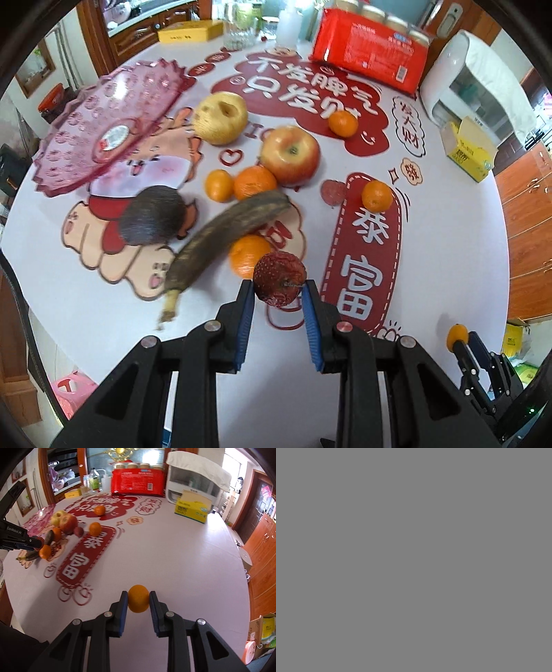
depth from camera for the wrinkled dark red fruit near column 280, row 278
Roughly 11.8 cm.
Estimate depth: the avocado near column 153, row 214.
Somewhere near 16.9 cm.
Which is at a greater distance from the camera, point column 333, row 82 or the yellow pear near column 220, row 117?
Point column 333, row 82, it's more distant.
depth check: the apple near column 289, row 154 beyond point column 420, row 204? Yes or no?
No
